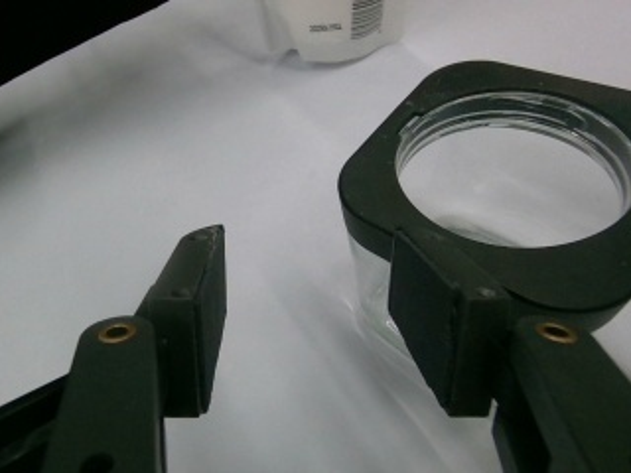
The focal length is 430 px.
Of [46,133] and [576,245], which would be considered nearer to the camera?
[576,245]

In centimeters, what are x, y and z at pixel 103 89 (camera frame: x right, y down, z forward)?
(-17.2, -11.9, 33.2)

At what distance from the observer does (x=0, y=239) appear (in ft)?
0.824

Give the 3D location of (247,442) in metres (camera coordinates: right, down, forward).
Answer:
(-0.026, 0.078, 0.161)

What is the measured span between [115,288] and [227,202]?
7.5cm

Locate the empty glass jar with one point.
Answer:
(515, 209)

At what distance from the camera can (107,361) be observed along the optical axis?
0.203ft

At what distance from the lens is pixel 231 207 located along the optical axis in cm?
23.3

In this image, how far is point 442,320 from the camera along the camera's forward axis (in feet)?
0.249

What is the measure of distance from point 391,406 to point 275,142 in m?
0.163

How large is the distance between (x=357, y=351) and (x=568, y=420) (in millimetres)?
125

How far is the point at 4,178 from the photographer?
28.7 centimetres

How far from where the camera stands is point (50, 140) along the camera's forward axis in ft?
0.994

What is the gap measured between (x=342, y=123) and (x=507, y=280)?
0.603 feet

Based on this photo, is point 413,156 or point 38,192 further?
point 38,192

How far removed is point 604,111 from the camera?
12.0 cm

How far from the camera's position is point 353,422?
16.0cm

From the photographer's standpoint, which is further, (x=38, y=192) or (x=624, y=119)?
(x=38, y=192)
